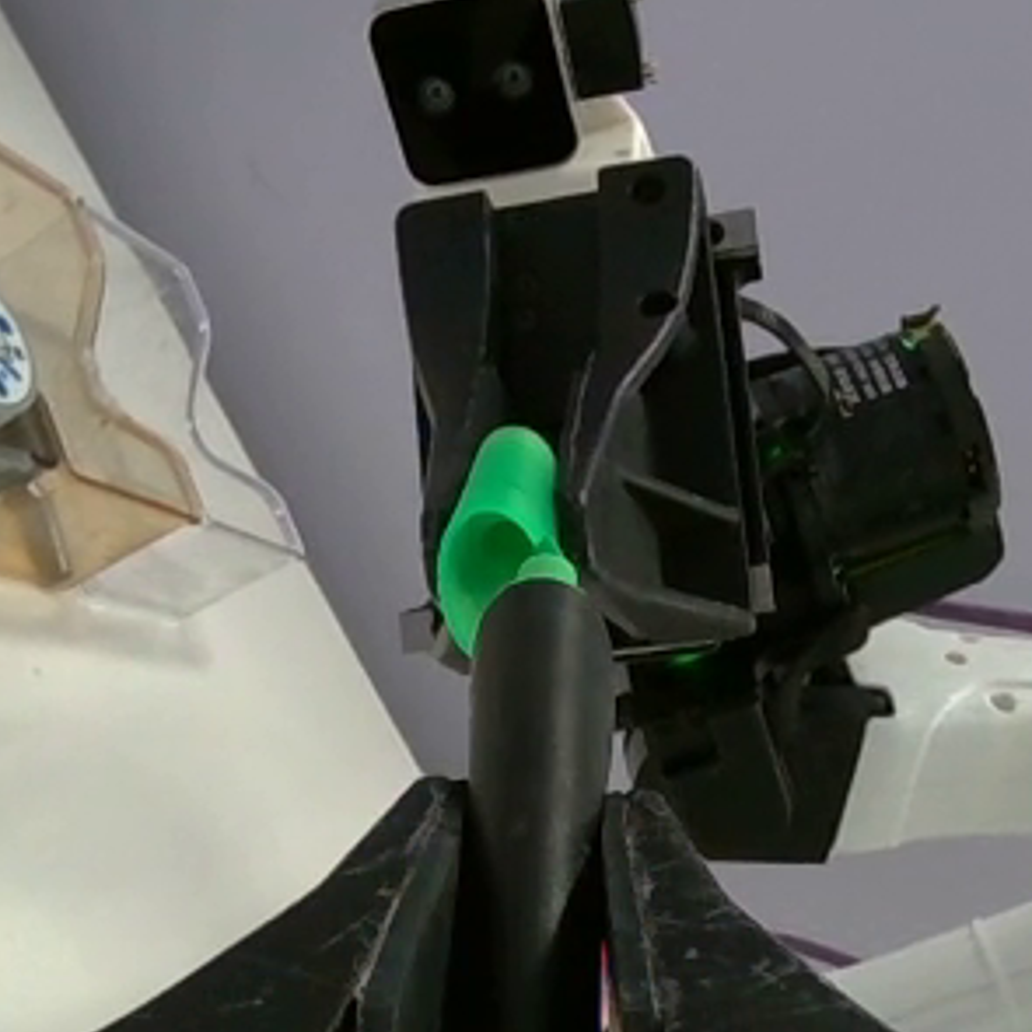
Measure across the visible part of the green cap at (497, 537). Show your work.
True size ≈ 1.6 cm
Opposite edges: (444, 547), (554, 528)
Apparent size = √((554 − 444)² + (547 − 528)²) = 112 px
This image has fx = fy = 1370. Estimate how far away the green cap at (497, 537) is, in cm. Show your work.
Distance = focal length × true size ÷ apparent size = 1370 × 1.6 ÷ 112 = 19.6 cm
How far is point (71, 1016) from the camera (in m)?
0.425
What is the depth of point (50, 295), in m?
0.552
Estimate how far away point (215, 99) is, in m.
0.803
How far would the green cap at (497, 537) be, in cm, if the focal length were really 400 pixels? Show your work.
Distance = focal length × true size ÷ apparent size = 400 × 1.6 ÷ 112 = 5.7 cm
